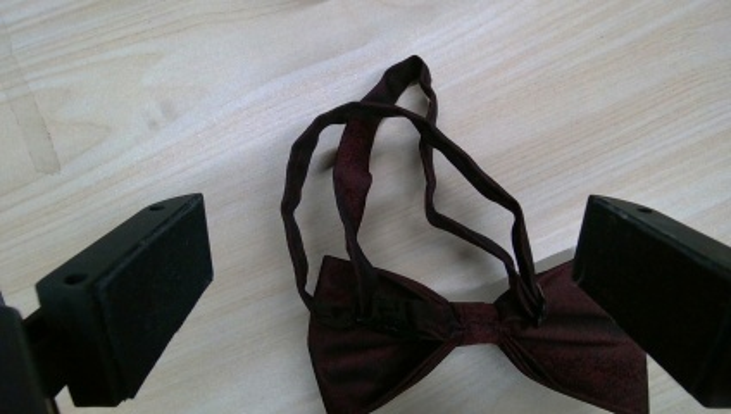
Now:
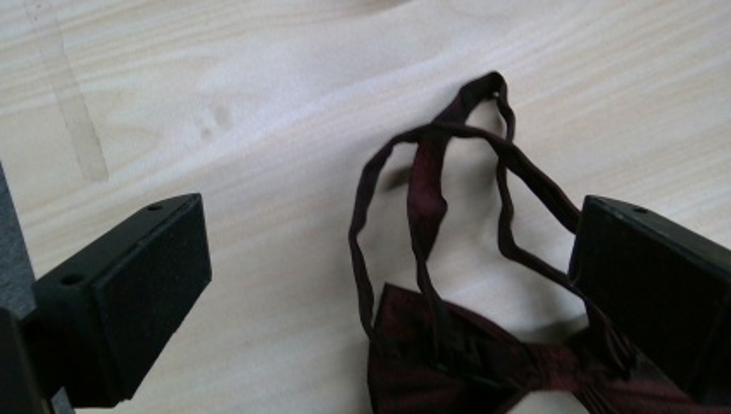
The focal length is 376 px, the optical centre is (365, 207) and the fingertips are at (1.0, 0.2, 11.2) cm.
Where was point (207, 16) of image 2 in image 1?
[150, 15]
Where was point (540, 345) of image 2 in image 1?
[466, 303]
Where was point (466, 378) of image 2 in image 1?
[394, 334]
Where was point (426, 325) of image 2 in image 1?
[356, 288]
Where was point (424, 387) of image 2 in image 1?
[360, 346]
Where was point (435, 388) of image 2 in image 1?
[369, 347]
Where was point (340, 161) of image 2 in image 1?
[279, 144]
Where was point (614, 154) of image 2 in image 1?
[533, 128]
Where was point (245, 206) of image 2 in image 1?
[192, 190]
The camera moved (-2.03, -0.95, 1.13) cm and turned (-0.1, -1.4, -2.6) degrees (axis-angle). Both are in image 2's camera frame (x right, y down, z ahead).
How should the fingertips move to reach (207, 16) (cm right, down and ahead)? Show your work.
In image 1: (150, 15)
Lens distortion: small
Corrected for the turn = (150, 15) rotated by (0.1, 1.4, 2.6) degrees = (171, 7)
Parallax in x = 171 − 207 = -36 px
Pixels from centre = 171 − 365 = -194 px
Depth = (focal length × move right − pixels from centre × move ahead) / parallax = (376 × (-2.03) − (-194) × 1.13) / (-36) = (-763.28 − (-219.22)) / (-36) = -544.06 / (-36) = 15.1 cm
Right of the camera = (x − centre x) × depth / focal length = (207 − 365) × 15.1 / 376 = -6.3 cm
Down from the camera = (y − centre y) × depth / focal length = (16 − 207) × 15.1 / 376 = -7.7 cm
Offset = (right, down, depth) − fingertips = (-6.3, -7.7, 15.1) − (1.0, 0.2, 11.2) = (-7.3, -7.9, 3.9) cm
Between the fingers? no
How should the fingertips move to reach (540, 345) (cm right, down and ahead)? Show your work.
In image 1: (466, 303)
Lens distortion: small
Corrected for the turn = (466, 303) rotated by (0.1, 1.4, 2.6) degrees = (471, 308)
Parallax in x = 471 − 540 = -69 px
Pixels from centre = 471 − 365 = 106 px
Depth = (focal length × move right − pixels from centre × move ahead) / parallax = (376 × (-2.03) − 106 × 1.13) / (-69) = (-763.28 − 119.78) / (-69) = -883.06 / (-69) = 12.8 cm
Right of the camera = (x − centre x) × depth / focal length = (540 − 365) × 12.8 / 376 = 6.0 cm
Down from the camera = (y − centre y) × depth / focal length = (345 − 207) × 12.8 / 376 = 4.7 cm
Offset = (right, down, depth) − fingertips = (6.0, 4.7, 12.8) − (1.0, 0.2, 11.2) = (5.0, 4.5, 1.6) cm
Between the fingers? no
